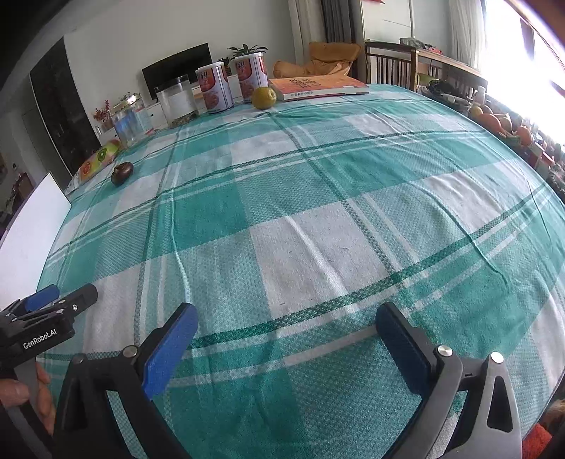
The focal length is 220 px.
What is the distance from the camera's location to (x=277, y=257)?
0.145 m

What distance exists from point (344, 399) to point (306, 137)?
0.273 meters

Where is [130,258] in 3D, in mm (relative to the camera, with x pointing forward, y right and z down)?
(164, -145, 15)

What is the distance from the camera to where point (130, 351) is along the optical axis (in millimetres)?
61

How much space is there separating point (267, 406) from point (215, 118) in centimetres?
47.7

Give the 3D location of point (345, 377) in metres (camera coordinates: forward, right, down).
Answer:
(0.092, 0.030, 0.068)

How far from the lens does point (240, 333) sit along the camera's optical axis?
115 millimetres

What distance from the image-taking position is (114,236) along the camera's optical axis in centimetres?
18.9

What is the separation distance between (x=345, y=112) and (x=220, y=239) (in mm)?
300

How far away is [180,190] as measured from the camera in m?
0.217

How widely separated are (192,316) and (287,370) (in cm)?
5.9

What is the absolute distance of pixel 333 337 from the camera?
107 millimetres

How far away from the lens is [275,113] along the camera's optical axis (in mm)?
335

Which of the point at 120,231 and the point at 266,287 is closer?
the point at 266,287

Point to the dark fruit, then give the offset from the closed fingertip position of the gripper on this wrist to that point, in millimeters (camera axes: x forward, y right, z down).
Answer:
[122, 173], offset (135, -265, -149)

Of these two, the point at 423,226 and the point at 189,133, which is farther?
the point at 189,133

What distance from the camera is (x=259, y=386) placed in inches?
3.72

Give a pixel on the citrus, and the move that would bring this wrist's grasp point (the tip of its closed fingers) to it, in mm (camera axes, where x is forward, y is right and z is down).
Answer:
(263, 97), offset (212, -43, -310)

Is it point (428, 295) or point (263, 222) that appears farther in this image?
point (263, 222)
